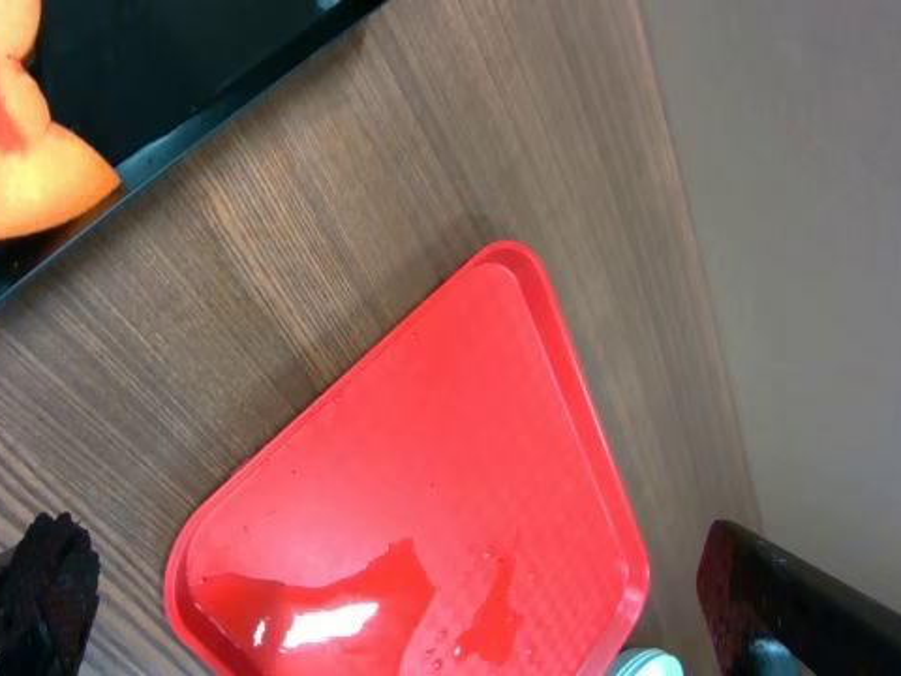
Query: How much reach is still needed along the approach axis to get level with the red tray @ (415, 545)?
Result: 21.9 centimetres.
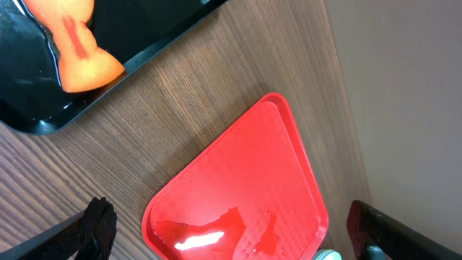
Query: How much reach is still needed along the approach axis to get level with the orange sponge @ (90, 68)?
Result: 13.5 centimetres.
